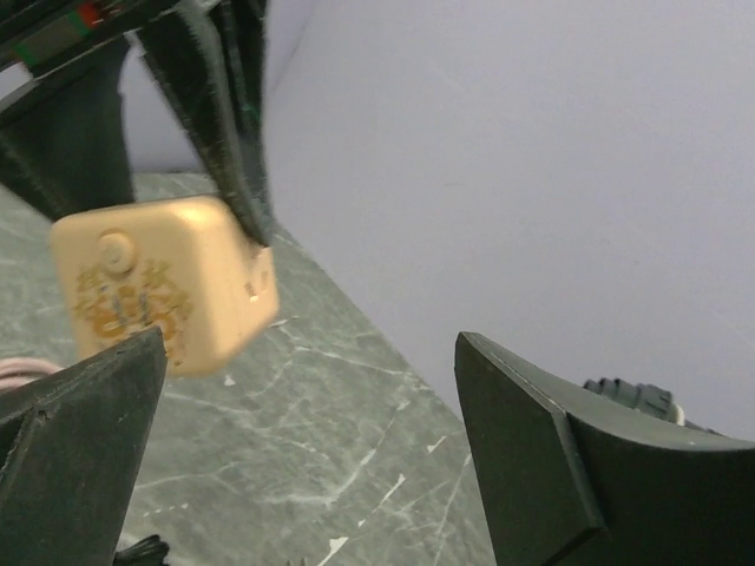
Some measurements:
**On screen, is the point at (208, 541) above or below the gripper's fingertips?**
below

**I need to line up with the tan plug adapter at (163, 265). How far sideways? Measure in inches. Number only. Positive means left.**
1.8

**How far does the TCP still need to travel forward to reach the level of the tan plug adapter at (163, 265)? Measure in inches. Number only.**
0.9

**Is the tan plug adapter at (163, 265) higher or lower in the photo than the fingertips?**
higher

